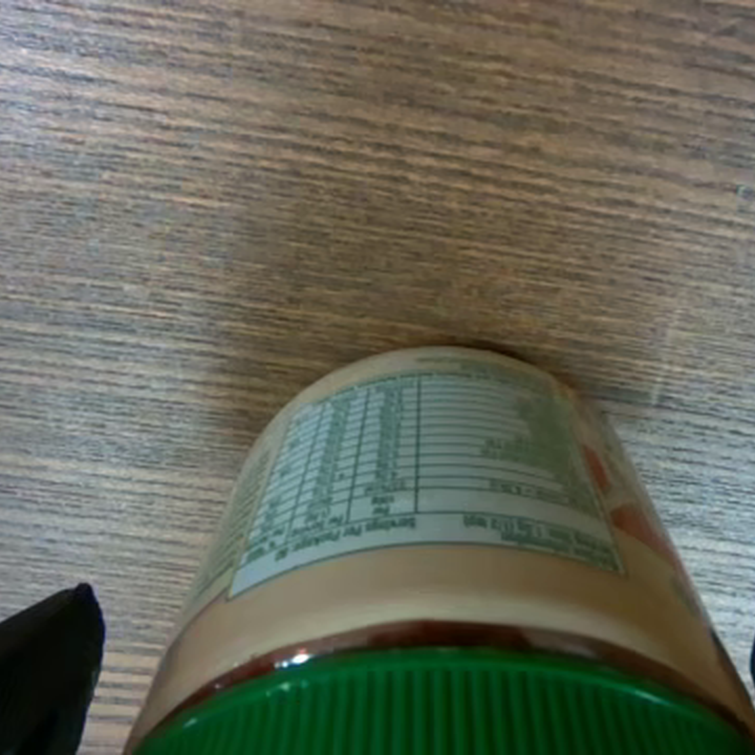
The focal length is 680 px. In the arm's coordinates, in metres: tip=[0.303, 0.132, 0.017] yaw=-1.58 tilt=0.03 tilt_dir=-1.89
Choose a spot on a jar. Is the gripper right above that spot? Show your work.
Jar: pixel (445, 607)
Where the gripper would land: (423, 503)
Gap right in the image: about 0.002 m
Gap up in the image: about 0.027 m (measured parallel to the ground, though from here the point appears below the landing spot)
Image right, in the arm's axes = (cos(yaw), sin(yaw)) = (cos(-1.58), sin(-1.58)) = (-0.009, -1.000)
Image up, in the arm's axes = (-sin(yaw), cos(yaw)) = (1.000, -0.009)
Move = gap right * image right + gap up * image up = 0.002 * (-0.009, -1.000) + 0.027 * (1.000, -0.009) = (0.027, -0.002) m
New position = tip + move = (0.303, 0.132) + (0.027, -0.002) = (0.330, 0.130) m
Distance to move = sqrt(0.027^2 + (-0.002)^2) = 0.027 m
Lined up (within 0.02 m)? 0.027 >= 0.02, so no
